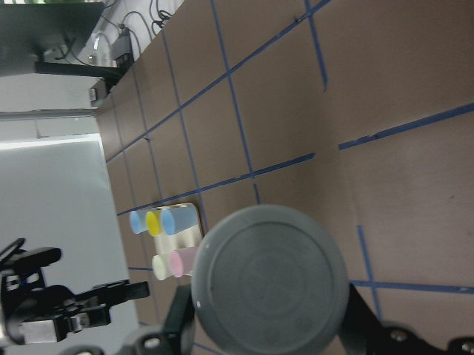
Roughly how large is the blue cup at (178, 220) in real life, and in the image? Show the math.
Real size ≈ 10.4 cm
Edge pixels: (161, 223), (197, 217)
Size in the image = √((197 - 161)² + (223 - 217)²) = 36 px
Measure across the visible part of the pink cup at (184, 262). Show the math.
Real size ≈ 7.0 cm
Edge pixels: (184, 248), (184, 274)
Size in the image = 274 - 248 = 26 px
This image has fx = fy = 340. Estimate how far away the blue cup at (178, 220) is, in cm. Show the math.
Distance = focal length · real size / size in the image = 340 · 10.4 / 36 = 98.2 cm
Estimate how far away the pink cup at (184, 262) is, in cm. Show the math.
Distance = focal length · real size / size in the image = 340 · 7.0 / 26 = 91.5 cm
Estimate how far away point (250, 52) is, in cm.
72.1
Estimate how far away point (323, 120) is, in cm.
60.9
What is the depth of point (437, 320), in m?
0.509
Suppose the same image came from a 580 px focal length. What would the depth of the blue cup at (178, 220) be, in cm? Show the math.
Distance = focal length · real size / size in the image = 580 · 10.4 / 36 = 167.6 cm
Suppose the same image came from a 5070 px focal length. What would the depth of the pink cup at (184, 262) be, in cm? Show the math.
Distance = focal length · real size / size in the image = 5070 · 7.0 / 26 = 1365.0 cm
